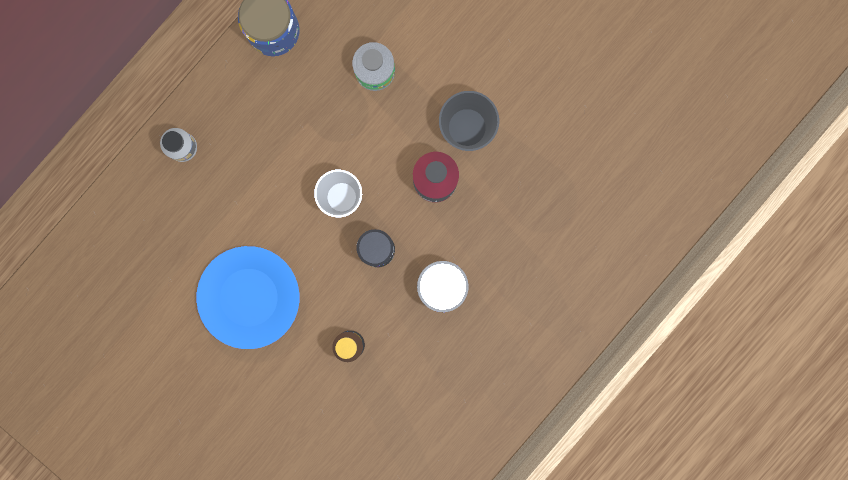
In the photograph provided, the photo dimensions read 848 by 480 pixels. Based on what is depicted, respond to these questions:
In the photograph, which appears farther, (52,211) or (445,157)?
(52,211)

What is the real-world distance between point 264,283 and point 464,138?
1.221ft

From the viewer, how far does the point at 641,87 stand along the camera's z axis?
2423mm

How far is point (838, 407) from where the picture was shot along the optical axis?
124.20 inches

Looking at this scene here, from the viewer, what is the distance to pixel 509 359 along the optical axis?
241.1 cm

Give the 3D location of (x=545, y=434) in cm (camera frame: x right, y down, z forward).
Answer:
(18.5, 29.6, 243.4)

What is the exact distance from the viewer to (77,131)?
3170mm

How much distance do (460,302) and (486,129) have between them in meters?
0.279

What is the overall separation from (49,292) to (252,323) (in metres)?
0.310

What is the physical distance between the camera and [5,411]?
7.902 feet

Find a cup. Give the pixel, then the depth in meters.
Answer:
(338,193), 2.414 meters

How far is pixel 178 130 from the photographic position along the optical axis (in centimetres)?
234.6

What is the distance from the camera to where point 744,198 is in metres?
2.484

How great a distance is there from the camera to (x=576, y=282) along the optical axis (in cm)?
241.4

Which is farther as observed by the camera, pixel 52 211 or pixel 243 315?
pixel 52 211

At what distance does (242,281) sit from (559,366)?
1.621 ft

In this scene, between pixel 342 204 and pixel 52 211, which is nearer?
pixel 342 204

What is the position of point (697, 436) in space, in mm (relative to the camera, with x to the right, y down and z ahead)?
(538, 387, 3153)
